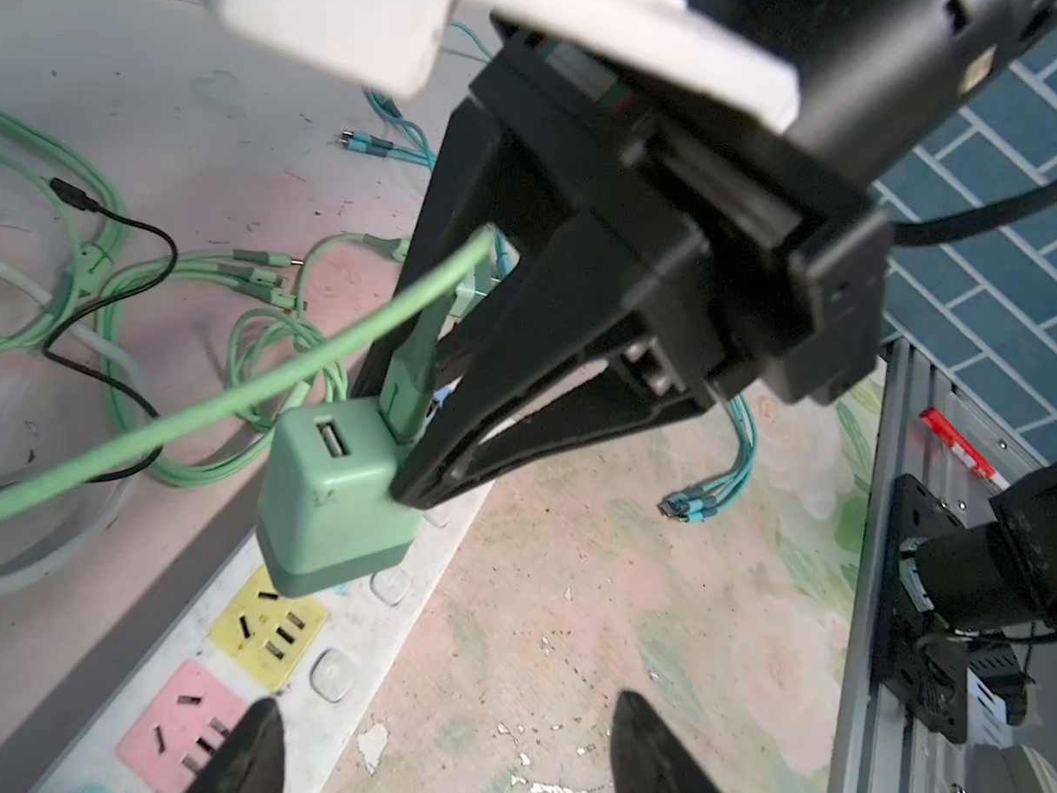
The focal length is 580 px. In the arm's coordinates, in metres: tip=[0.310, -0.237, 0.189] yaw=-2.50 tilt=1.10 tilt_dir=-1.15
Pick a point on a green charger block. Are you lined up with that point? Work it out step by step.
Green charger block: pixel (335, 531)
Where the gripper would land if lowered vertically: (255, 770)
Gap right in the picture ≈ -0.010 m, ignoring height (the point only appears right of the landing spot because of the viewpoint)
Gap up in the picture ≈ 0.042 m
Picture right, in the arm's axes = (cos(yaw), sin(yaw)) = (cos(-2.50), sin(-2.50)) = (-0.801, -0.598)
Picture up, in the arm's axes = (-sin(yaw), cos(yaw)) = (0.598, -0.801)
Move = gap right × picture right + gap up × picture up = -0.010 × (-0.801, -0.598) + 0.042 × (0.598, -0.801) = (0.033, -0.028) m
Target = tip + move = (0.310, -0.237) + (0.033, -0.028) = (0.343, -0.265) m
Distance to move = √(0.033² + (-0.028)²) = 0.043 m
Lined up (within 0.02 m)? 0.043 ≥ 0.02, so no
